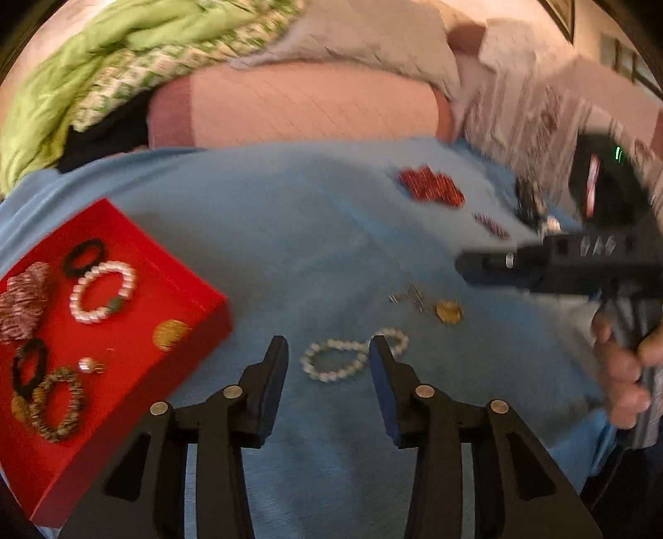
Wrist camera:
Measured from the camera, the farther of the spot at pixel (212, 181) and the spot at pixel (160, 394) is the spot at pixel (212, 181).
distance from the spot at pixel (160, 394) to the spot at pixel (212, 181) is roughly 28.1 cm
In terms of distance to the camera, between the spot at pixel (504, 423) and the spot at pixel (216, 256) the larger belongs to the spot at pixel (216, 256).
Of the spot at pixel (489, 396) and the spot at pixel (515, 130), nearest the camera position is the spot at pixel (489, 396).
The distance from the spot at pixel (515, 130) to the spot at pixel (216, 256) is 76.4 cm.
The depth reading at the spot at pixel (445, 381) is 15.4 cm.
